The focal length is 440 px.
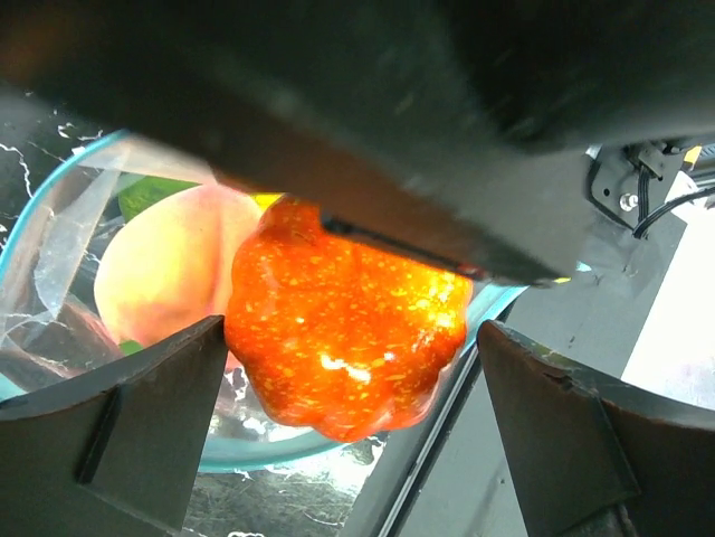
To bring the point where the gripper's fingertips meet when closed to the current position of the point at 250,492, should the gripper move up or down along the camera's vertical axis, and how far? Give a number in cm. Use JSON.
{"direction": "down", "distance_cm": 12.2}

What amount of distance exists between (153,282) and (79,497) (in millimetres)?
94

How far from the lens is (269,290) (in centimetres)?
11.4

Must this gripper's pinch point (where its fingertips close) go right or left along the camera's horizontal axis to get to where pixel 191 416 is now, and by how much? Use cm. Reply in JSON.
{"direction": "left", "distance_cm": 4.3}

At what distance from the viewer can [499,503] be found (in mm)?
325

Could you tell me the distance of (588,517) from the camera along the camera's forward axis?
82 millimetres

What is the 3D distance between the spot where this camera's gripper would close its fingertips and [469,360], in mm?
200

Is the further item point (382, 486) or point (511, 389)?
point (382, 486)

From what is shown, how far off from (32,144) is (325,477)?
0.882ft

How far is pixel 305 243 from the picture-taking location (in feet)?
0.380

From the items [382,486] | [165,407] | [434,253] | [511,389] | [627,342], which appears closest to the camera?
[434,253]

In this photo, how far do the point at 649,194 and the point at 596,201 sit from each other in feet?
0.163

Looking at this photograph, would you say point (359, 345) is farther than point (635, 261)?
No

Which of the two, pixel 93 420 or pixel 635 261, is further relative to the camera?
pixel 635 261

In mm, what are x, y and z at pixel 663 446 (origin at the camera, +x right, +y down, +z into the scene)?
(44, 25, 63)

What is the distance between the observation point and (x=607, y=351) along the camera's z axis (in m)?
0.349

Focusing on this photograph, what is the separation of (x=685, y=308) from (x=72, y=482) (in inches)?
17.82

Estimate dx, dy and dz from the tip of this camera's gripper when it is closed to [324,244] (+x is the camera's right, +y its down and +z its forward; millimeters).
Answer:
(-7, -27, -34)

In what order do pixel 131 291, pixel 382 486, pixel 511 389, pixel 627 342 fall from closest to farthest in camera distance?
1. pixel 511 389
2. pixel 131 291
3. pixel 382 486
4. pixel 627 342

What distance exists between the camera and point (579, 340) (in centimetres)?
34.2

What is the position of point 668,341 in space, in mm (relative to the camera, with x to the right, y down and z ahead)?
(267, 60, 372)

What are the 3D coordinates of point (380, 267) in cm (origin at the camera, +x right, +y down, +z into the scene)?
(0.6, -0.1, 11.4)

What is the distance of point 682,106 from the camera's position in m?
0.031

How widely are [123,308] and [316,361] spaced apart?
83mm

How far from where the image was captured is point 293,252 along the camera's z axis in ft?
0.378

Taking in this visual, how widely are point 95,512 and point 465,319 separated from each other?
0.300ft

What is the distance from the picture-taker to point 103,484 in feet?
0.246
